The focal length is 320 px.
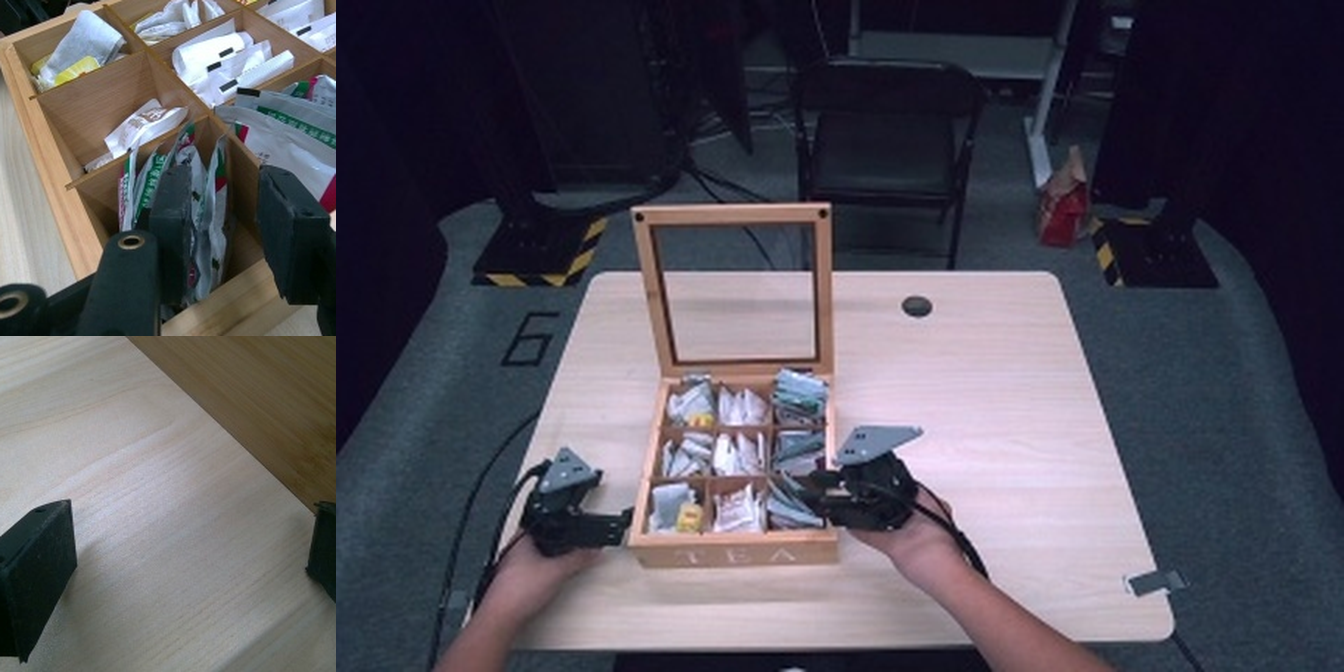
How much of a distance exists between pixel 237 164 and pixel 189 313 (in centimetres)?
6.8

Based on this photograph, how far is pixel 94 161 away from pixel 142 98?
55 mm

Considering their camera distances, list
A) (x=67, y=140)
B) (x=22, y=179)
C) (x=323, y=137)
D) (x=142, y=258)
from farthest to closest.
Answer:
(x=22, y=179)
(x=67, y=140)
(x=323, y=137)
(x=142, y=258)

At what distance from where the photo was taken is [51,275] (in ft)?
0.645

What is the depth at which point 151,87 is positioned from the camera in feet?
0.684

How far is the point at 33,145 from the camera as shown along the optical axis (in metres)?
0.157

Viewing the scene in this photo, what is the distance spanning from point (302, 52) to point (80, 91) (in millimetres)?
127

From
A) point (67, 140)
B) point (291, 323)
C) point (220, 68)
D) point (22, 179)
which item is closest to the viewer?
point (291, 323)

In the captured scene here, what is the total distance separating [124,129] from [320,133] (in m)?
0.116

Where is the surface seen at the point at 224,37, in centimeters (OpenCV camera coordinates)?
(3.7, -8.4, 20.4)

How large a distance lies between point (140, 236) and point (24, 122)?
0.406ft

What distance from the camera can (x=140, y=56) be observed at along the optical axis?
0.625 feet

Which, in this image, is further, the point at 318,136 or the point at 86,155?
the point at 86,155

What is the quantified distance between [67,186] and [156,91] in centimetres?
10.1

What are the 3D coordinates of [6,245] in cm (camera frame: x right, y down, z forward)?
(-10.3, 5.0, 21.4)

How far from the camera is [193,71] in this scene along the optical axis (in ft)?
0.631

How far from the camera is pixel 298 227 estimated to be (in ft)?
0.224

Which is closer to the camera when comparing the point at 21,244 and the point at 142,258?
the point at 142,258

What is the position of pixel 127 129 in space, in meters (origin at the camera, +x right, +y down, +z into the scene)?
(-0.024, -0.023, 0.194)

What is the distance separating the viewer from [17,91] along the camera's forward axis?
0.186 metres

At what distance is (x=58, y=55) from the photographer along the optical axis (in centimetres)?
22.2

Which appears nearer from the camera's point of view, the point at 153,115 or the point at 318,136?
the point at 318,136

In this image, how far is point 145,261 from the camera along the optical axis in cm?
6.3
